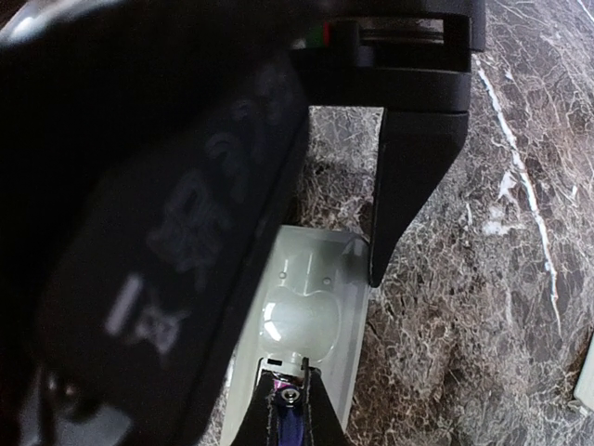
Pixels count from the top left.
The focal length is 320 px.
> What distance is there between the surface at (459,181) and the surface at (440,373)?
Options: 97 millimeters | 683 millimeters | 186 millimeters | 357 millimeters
97 millimeters
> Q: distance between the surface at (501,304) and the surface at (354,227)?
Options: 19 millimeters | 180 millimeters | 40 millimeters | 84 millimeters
84 millimeters
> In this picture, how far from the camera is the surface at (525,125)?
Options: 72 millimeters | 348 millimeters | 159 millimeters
159 millimeters
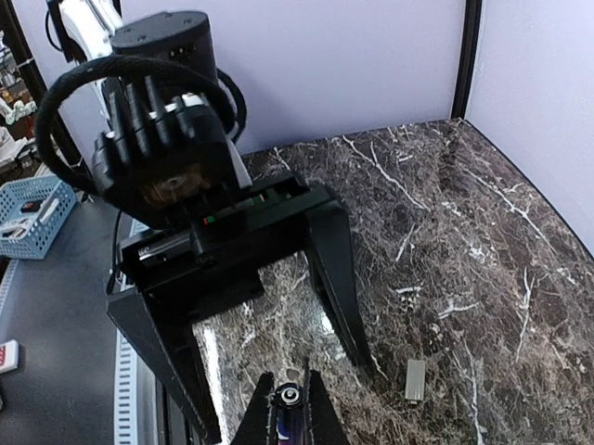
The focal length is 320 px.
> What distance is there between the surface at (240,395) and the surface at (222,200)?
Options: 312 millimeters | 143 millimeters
312 millimeters
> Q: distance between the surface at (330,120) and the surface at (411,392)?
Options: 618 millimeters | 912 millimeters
618 millimeters
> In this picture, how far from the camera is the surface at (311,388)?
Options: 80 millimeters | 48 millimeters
80 millimeters
